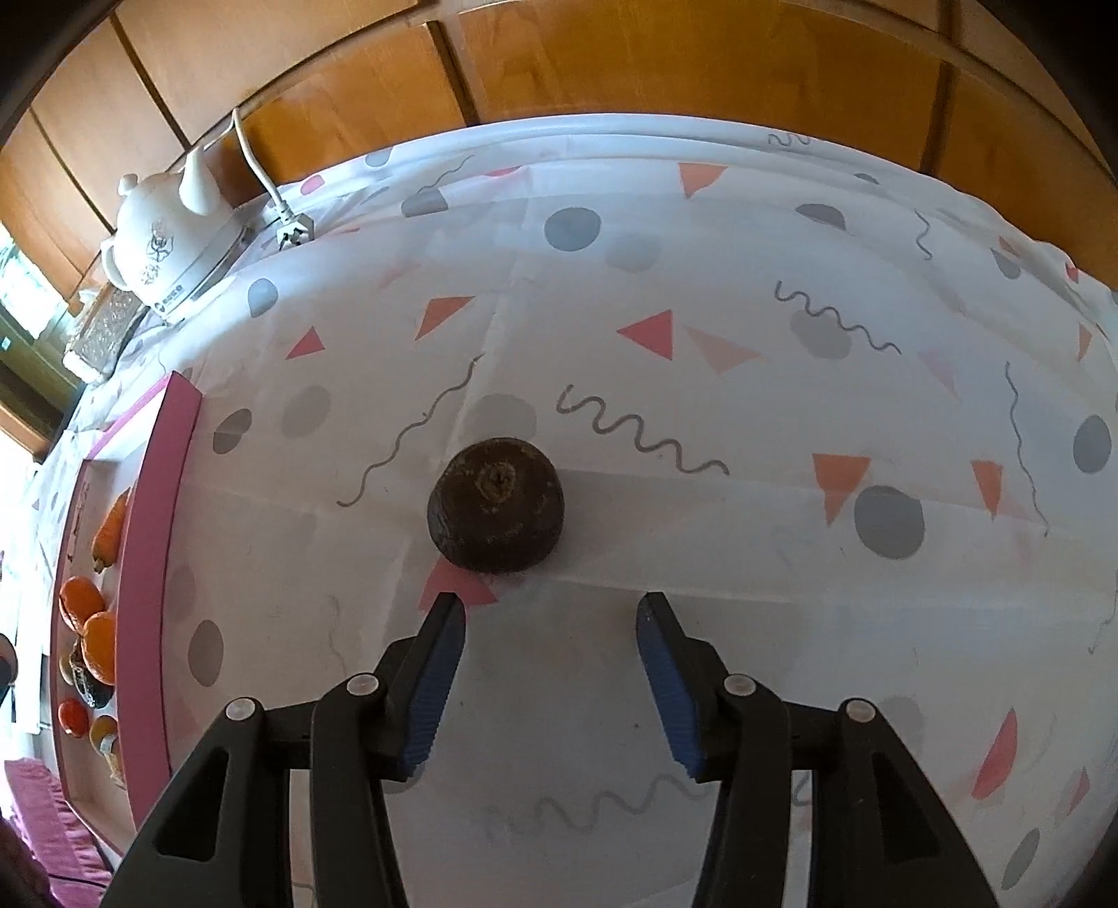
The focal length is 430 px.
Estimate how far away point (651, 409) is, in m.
0.15
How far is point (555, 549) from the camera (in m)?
0.14
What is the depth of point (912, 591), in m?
0.10
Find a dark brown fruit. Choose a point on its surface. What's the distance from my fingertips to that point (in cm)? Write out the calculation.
Where the fingertips would meet: at (553, 606), depth ≈ 12.9 cm
Dark brown fruit: at (495, 506), depth ≈ 12.4 cm
Ahead = object depth - fingertip depth = 12.4 - 12.9 = -0.5 cm
Right of the fingertips ≈ -1.7 cm
Down from the fingertips ≈ -3.1 cm
Total distance = sqrt(ahead^2 + right^2 + down^2) = sqrt((-0.5)^2 + (-1.7)^2 + (-3.1)^2) = 3.6 cm
